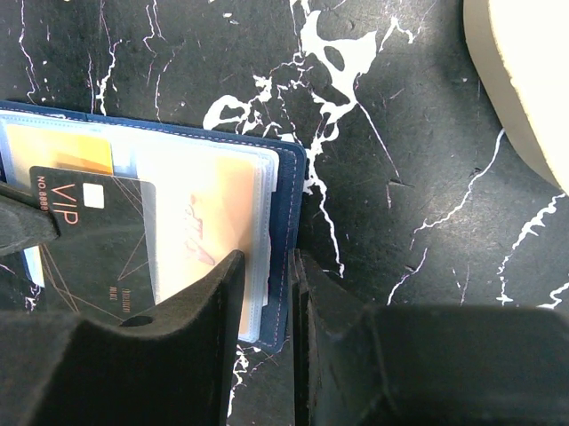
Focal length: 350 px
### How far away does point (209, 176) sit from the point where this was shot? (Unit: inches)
about 5.6 inches

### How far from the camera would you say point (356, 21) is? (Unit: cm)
about 11.7 centimetres

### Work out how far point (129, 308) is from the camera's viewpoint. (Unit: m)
about 0.175 metres

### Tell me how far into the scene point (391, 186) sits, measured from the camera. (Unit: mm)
about 134 millimetres

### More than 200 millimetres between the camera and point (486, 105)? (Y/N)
N

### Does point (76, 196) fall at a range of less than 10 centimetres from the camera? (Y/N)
N

